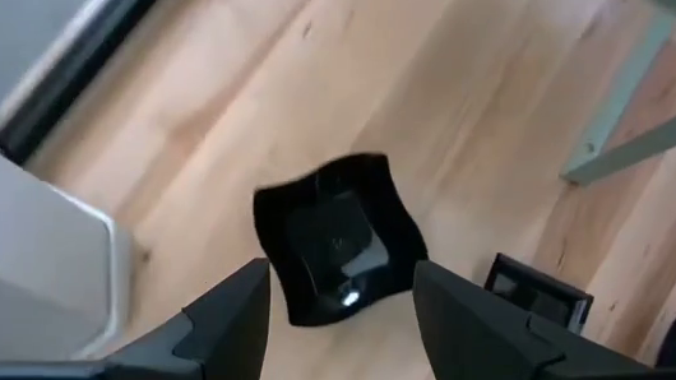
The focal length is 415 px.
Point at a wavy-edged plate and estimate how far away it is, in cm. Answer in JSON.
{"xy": [339, 238], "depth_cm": 27.2}
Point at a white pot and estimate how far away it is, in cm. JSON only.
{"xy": [7, 270], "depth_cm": 15.5}
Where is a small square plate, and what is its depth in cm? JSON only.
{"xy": [538, 291], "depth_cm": 26.0}
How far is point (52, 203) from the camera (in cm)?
20.6
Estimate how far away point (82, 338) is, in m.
0.23
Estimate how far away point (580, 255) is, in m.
0.27
